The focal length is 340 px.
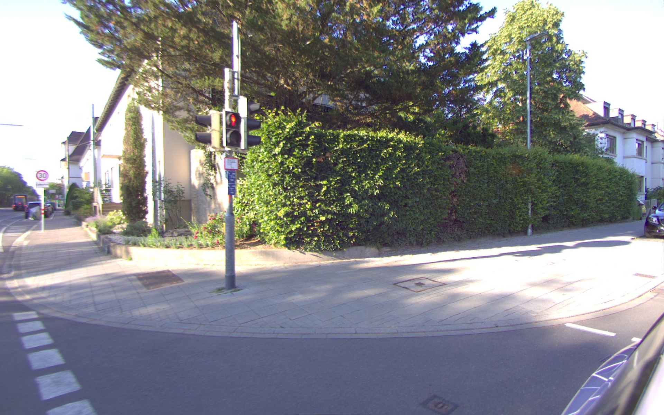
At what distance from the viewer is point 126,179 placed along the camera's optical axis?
42.7 ft

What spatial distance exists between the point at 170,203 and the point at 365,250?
7365 mm

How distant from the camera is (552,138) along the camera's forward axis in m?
18.3

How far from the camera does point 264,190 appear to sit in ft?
25.8

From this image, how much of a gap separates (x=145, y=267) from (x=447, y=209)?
25.1 ft

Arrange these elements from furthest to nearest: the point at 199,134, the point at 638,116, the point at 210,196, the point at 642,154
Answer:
the point at 638,116 → the point at 642,154 → the point at 210,196 → the point at 199,134

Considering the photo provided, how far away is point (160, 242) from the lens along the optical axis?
8.35 metres

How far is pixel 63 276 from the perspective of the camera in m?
6.99

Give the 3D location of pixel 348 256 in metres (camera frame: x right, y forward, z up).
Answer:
(0.48, 7.97, -1.19)

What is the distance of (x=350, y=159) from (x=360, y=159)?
0.76 ft

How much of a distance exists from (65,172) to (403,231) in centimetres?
7191

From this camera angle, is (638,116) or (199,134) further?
(638,116)

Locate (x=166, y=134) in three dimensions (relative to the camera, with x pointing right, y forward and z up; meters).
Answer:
(-5.91, 12.60, 2.46)

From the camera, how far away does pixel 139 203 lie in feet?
43.4

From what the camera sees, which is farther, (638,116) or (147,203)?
(638,116)

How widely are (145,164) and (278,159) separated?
8617 millimetres

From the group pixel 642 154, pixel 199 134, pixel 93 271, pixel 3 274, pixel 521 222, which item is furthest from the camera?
pixel 642 154

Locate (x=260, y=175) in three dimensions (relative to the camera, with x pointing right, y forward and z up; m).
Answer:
(-1.53, 7.81, 0.62)

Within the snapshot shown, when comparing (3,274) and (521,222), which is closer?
(3,274)

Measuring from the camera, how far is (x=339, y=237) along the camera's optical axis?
7862 mm

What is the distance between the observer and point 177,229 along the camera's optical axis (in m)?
9.84

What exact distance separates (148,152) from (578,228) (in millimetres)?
18065

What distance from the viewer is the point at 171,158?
41.7ft
